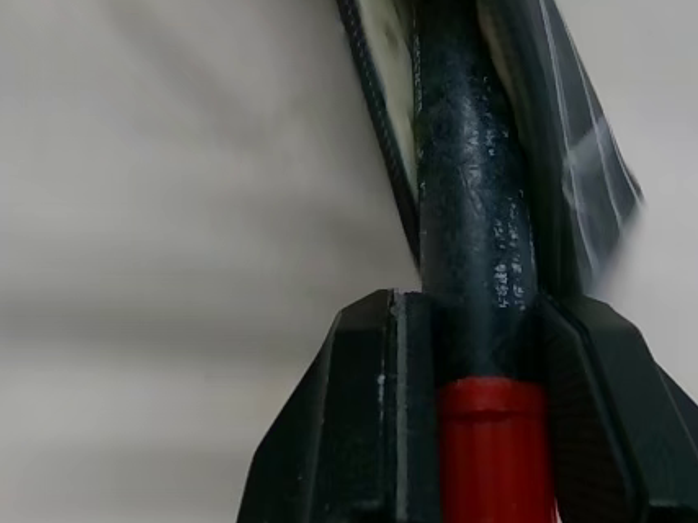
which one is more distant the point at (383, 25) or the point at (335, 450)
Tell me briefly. Probably the point at (383, 25).
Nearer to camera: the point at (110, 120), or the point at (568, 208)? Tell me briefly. The point at (568, 208) is closest.
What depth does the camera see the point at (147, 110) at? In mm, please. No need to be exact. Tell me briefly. 148 millimeters or so.
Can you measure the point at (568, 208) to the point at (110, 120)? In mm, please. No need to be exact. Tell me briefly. The distance is about 101 millimeters.
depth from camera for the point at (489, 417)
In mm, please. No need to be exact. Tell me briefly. About 79 millimeters from the camera.
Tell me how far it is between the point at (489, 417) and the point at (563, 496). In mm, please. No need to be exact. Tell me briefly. Straight line: 13 millimeters.
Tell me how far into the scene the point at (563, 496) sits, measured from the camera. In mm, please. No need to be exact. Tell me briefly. Close to 78 millimeters.
